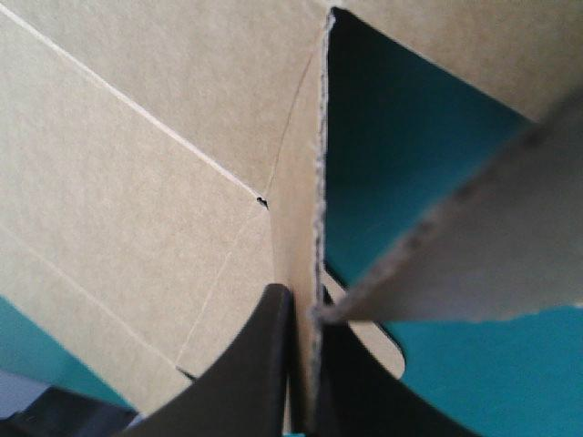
How far away does pixel x=77, y=143 sit from the point where this was shot?
Options: 226mm | 462mm
Answer: 226mm
If I'm looking through this camera, how far away is pixel x=430, y=424?
Options: 62mm | 103mm | 37mm
Answer: 62mm
So how far away from us is pixel x=264, y=173 in this picture?
Options: 177mm | 83mm | 18mm | 39mm
Answer: 177mm
Check if pixel x=39, y=147 is closer to camera than pixel x=273, y=376.
Options: No | Yes
Answer: No
How long would a straight line from pixel x=558, y=326 to pixel x=159, y=42 be?
Options: 87mm | 340mm | 172mm | 44mm
Answer: 172mm
